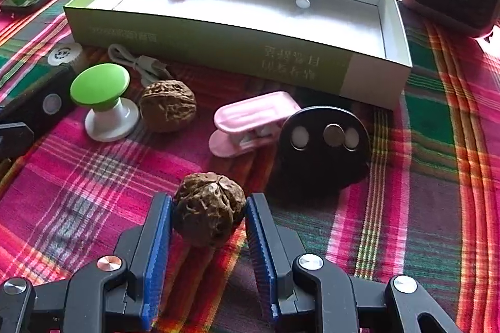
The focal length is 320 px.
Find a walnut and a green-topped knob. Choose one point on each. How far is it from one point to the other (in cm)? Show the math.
Walnut: at (208, 213), depth: about 10.9 cm
Green-topped knob: at (100, 86), depth: about 16.0 cm
Difference in the image plane: about 7.6 cm
Depth difference = 16.0 - 10.9 = 5.1 cm
Total distance = sqrt(difference in the image plane^2 + depth difference^2) = sqrt(7.6^2 + 5.1^2) = 9.2 cm
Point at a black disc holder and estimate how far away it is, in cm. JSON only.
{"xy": [324, 140], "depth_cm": 14.4}
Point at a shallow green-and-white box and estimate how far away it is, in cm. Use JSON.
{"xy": [363, 81], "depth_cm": 17.1}
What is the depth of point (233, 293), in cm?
11.7
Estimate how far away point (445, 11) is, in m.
0.229
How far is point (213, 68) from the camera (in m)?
0.210
